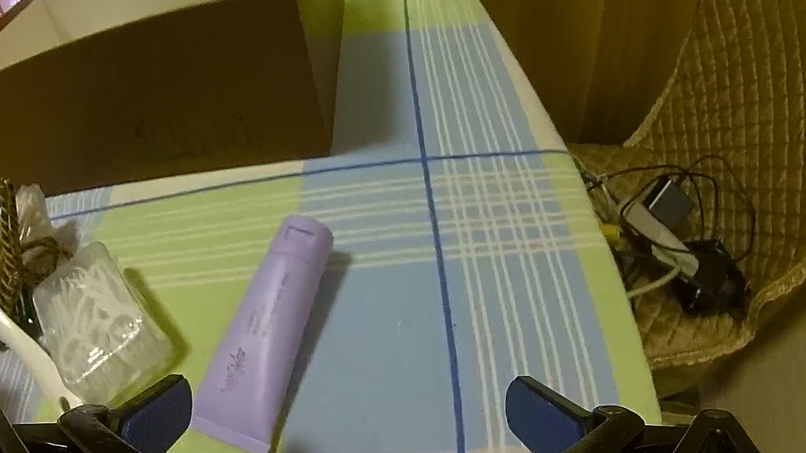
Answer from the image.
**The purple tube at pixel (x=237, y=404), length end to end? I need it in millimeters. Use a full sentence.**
The estimated length of the purple tube at pixel (x=237, y=404) is 113 mm.

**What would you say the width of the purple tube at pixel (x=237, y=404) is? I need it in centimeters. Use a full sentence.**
The width of the purple tube at pixel (x=237, y=404) is 3.3 cm.

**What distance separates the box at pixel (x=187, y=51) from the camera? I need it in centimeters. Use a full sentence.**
The box at pixel (x=187, y=51) lies at roughly 24.0 cm from the camera.

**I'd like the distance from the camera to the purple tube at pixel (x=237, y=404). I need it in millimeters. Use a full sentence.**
Looking through the camera, the purple tube at pixel (x=237, y=404) is about 203 mm away.

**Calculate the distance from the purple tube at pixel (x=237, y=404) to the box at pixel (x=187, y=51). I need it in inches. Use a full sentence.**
Taking depth into account, the purple tube at pixel (x=237, y=404) and the box at pixel (x=187, y=51) are 7.4 in apart.

